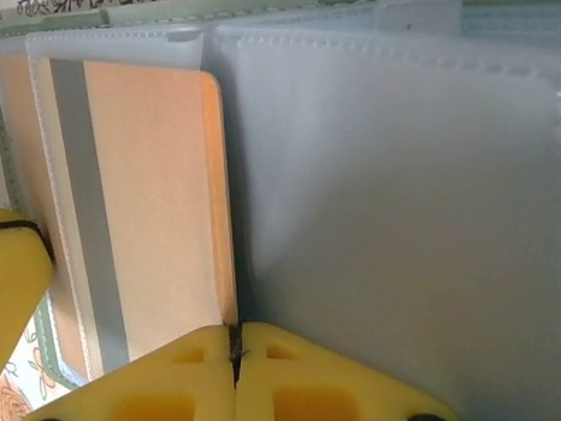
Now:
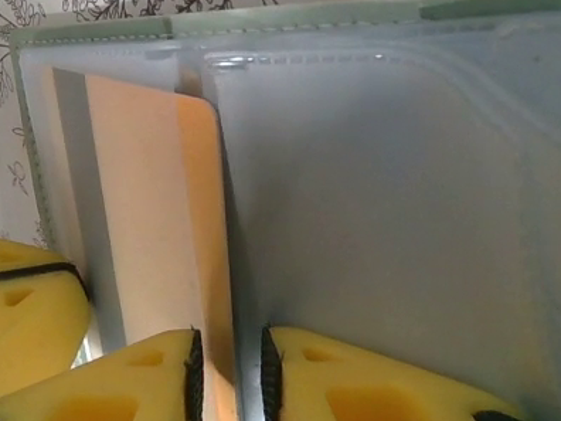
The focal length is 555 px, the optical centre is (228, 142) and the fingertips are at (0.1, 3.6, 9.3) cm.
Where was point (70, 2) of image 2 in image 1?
[23, 6]
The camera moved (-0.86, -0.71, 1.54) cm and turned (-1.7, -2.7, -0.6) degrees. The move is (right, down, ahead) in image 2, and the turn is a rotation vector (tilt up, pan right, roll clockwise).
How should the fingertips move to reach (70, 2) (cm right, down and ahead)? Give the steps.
Same point in image 1: (23, 6)
Lens distortion: small
With the camera's turn undone = (23, 6) rotated by (1.7, 2.7, 0.6) degrees = (52, -11)
Parallax in x = 52 - 70 = -18 px
Pixels from centre = 52 - 228 = -176 px
Depth = (focal length * move right - pixels from centre * move ahead) / parallax = (555 * (-0.86) - (-176) * 1.54) / (-18) = (-477.3 - (-271.04)) / (-18) = -206.26 / (-18) = 11.5 cm
Right of the camera = (x - centre x) * depth / focal length = (70 - 228) * 11.5 / 555 = -3.3 cm
Down from the camera = (y - centre y) * depth / focal length = (2 - 142) * 11.5 / 555 = -2.9 cm
From the fingertips = (right, down, depth) - fingertips = (-3.3, -2.9, 11.5) - (0.1, 3.6, 9.3) = (-3.4, -6.5, 2.2) cm
Between the fingers? no
